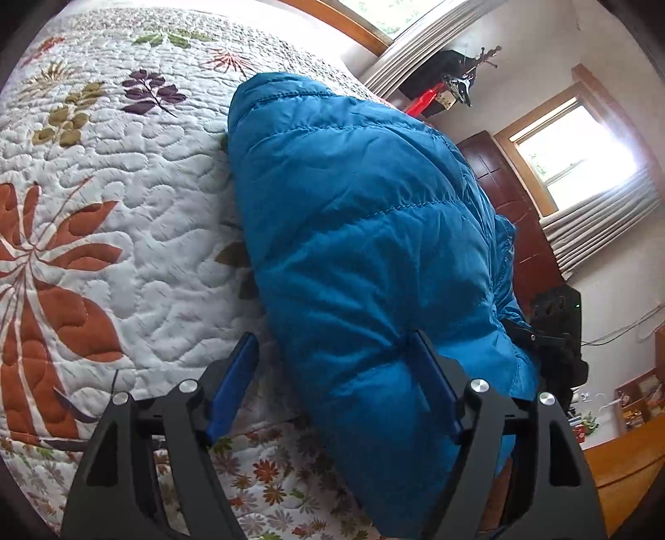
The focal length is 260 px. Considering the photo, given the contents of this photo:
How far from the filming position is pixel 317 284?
0.350ft

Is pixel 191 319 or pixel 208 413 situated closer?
pixel 208 413

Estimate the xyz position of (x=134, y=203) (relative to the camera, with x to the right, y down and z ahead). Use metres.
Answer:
(-0.115, -0.040, 0.110)

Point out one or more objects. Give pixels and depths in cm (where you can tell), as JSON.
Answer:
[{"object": "dark wooden door", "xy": [511, 200], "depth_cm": 186.4}, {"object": "wooden floor", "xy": [624, 470]}, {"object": "blue quilted puffer jacket", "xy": [366, 233], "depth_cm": 11.2}, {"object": "white floral quilt", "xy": [125, 200], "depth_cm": 10.6}]

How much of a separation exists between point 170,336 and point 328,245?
0.281 feet

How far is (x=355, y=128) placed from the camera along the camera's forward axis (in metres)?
0.136

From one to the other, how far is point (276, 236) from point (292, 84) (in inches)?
4.88

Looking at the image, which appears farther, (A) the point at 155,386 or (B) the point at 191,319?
(B) the point at 191,319

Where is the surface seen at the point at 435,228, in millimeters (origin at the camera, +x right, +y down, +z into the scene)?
(52, -23, 124)

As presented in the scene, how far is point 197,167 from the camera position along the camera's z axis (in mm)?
146

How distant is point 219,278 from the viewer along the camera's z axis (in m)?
0.128

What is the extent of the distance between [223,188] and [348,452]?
0.553ft

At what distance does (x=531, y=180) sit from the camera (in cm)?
178.6

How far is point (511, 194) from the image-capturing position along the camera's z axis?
1868mm

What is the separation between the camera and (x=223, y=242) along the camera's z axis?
138 mm

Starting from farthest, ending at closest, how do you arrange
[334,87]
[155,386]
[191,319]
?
[334,87], [191,319], [155,386]

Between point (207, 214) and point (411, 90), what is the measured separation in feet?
7.989

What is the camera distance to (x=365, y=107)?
152 mm
